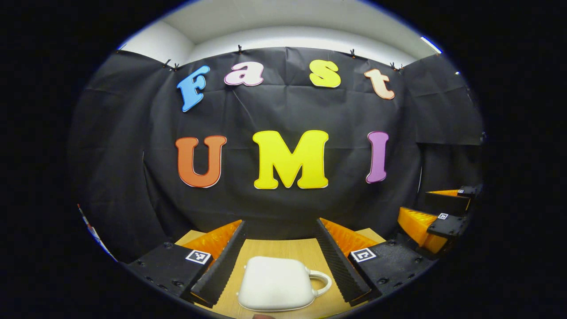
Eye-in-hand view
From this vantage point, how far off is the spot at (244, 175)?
Around 588 millimeters.
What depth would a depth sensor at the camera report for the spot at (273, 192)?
Around 589 millimeters.
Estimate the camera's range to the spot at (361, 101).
Around 583 millimeters.
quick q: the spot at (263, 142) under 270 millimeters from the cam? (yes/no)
No.
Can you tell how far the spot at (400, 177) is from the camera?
Around 568 millimeters.
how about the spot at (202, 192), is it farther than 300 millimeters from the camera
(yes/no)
Yes.
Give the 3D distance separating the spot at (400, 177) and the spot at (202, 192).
Around 1035 millimeters.
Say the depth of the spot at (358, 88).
Around 579 millimeters.
